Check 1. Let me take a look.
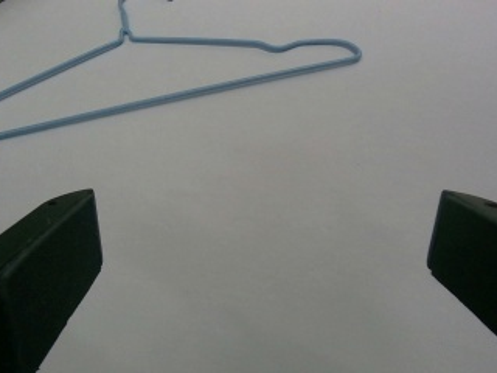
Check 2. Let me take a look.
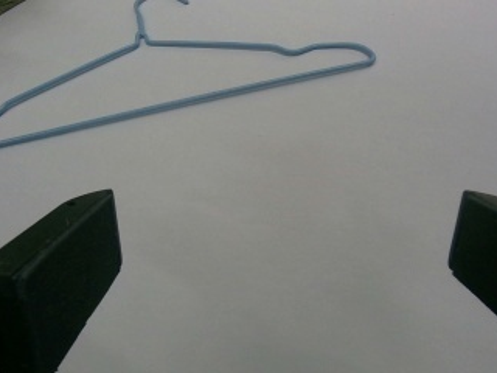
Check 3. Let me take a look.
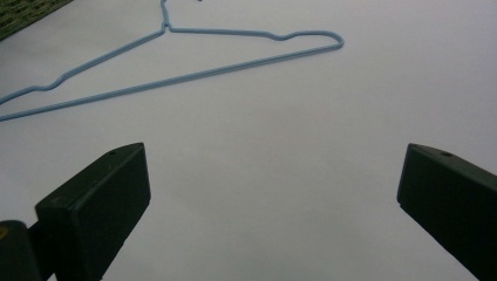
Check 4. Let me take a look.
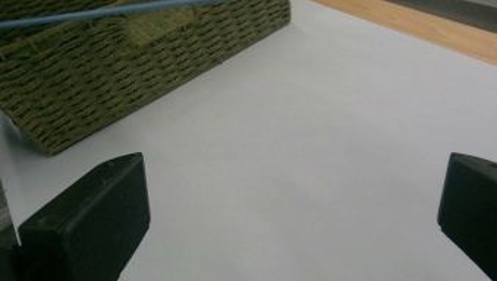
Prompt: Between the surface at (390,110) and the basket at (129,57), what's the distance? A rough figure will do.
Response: About 0.30 meters.

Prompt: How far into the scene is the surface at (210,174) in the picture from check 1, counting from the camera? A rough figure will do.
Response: About 0.23 meters.

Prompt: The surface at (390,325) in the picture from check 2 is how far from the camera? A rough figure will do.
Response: About 0.17 meters.

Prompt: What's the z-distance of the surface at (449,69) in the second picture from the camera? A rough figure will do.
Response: About 0.27 meters.

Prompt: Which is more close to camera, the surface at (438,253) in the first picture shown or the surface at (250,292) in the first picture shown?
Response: The surface at (438,253) in the first picture shown.

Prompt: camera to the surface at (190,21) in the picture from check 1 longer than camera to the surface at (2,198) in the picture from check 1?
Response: Yes.

